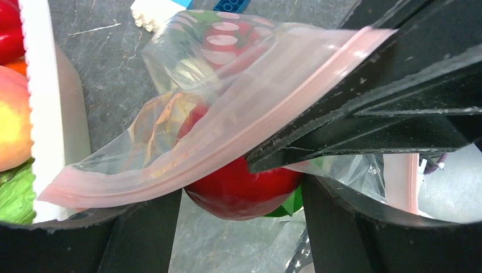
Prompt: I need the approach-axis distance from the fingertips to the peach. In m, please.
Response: 0.033 m

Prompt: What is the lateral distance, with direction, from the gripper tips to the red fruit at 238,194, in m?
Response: left: 0.001 m

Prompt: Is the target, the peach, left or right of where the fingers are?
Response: left

